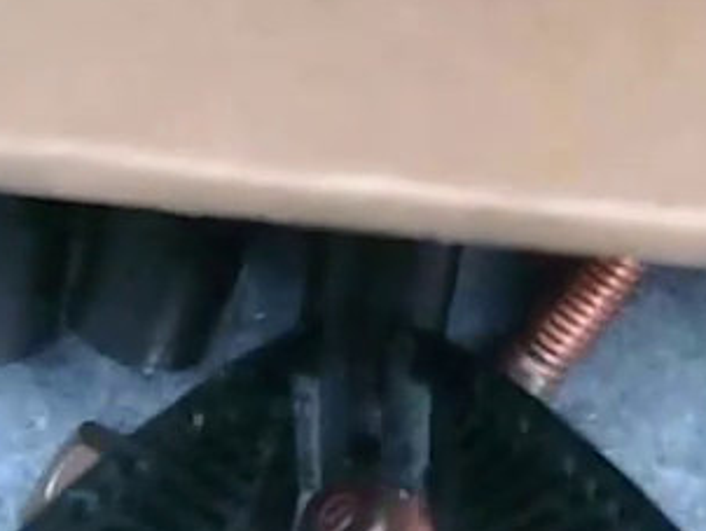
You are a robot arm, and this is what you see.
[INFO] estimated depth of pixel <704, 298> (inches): 5
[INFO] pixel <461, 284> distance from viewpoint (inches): 5
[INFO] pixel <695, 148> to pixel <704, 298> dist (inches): 2
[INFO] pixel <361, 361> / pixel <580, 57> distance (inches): 2
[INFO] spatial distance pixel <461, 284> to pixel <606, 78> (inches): 2
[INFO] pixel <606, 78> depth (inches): 3
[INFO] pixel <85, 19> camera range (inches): 4
